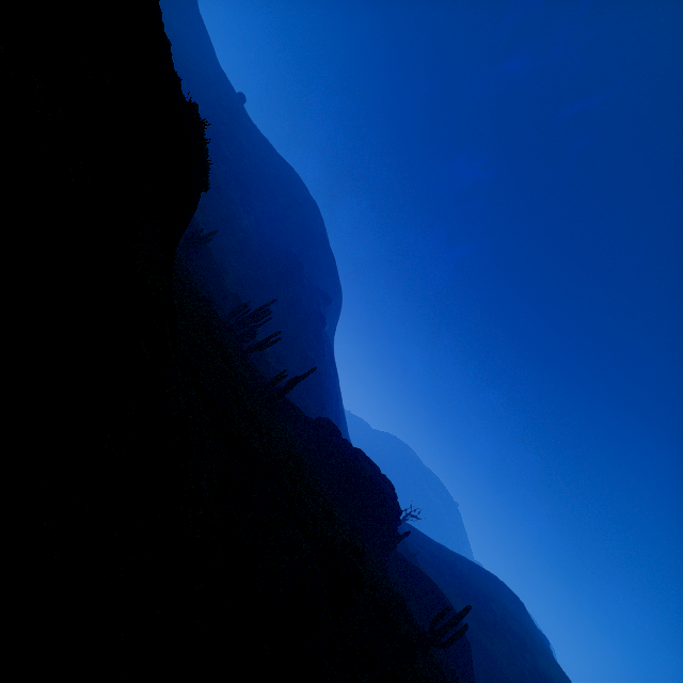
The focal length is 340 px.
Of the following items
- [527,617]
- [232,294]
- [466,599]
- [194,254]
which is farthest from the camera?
[527,617]

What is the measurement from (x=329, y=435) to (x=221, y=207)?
53.2m

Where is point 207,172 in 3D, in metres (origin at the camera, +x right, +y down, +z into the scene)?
(-2.22, -2.80, 5.66)

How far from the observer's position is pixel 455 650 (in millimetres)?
32750

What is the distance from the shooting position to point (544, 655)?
63312 mm

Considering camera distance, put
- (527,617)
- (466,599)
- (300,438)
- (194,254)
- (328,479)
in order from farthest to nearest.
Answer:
(527,617), (466,599), (194,254), (300,438), (328,479)

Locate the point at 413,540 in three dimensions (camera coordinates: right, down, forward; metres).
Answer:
(15.77, 43.57, 74.75)

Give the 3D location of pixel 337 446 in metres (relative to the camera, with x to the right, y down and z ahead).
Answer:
(-0.35, 9.94, 32.28)

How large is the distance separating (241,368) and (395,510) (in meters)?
20.5

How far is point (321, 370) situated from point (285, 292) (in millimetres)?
18461

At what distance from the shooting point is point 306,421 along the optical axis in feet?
116

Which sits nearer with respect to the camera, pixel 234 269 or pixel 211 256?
pixel 211 256

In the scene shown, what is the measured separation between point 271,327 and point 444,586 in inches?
2271

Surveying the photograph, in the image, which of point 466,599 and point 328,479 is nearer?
point 328,479

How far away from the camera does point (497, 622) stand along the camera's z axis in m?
61.2

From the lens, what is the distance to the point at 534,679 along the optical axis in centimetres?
5475

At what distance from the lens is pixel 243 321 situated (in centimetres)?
3422

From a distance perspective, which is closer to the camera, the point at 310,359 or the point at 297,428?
the point at 297,428

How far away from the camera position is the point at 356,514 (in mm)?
27797

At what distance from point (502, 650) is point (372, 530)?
48.9 meters

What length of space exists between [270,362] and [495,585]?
74.3m

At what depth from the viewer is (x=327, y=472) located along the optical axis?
28.8 metres

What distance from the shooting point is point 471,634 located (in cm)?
5328
